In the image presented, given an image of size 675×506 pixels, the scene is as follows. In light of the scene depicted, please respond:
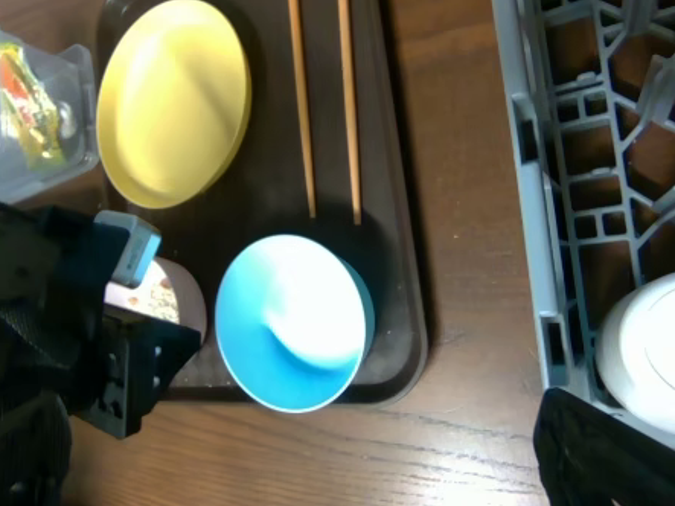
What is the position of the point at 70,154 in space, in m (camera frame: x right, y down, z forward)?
(-0.283, -0.104, 0.499)

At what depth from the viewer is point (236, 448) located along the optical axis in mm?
409

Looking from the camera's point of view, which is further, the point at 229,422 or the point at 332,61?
the point at 229,422

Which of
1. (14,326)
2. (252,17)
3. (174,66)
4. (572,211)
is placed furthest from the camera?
(174,66)

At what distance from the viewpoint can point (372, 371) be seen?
1.160 ft

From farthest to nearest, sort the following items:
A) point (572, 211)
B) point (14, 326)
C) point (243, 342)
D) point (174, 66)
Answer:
point (174, 66), point (243, 342), point (572, 211), point (14, 326)

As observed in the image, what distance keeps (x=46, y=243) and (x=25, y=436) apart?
193 millimetres

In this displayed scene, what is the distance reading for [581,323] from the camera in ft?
0.921

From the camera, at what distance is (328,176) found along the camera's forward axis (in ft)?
1.216

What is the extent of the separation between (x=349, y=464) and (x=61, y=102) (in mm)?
445

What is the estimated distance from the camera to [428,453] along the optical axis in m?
0.337

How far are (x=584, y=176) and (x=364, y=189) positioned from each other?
0.450 feet

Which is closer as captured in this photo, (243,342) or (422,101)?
(422,101)

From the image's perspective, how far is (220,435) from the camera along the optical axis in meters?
0.417

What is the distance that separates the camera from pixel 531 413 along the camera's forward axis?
0.310 m

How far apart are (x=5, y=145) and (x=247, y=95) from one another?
9.66 inches

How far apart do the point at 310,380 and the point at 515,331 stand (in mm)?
144

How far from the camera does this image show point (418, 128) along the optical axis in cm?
34.4

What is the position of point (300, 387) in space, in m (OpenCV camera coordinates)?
(-0.027, 0.097, 0.354)

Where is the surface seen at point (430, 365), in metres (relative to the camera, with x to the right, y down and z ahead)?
(0.061, 0.075, 0.337)

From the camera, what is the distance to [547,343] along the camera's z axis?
217mm

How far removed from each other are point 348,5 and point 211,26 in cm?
12.8

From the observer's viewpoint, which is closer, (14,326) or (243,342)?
(14,326)
